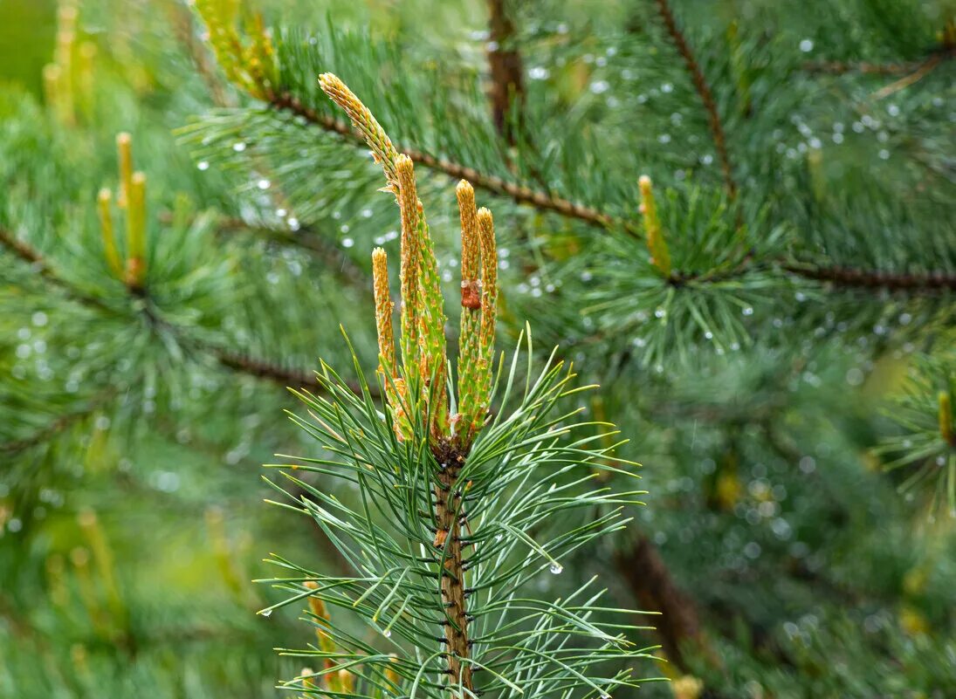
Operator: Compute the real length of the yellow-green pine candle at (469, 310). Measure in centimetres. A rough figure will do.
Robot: 8 centimetres
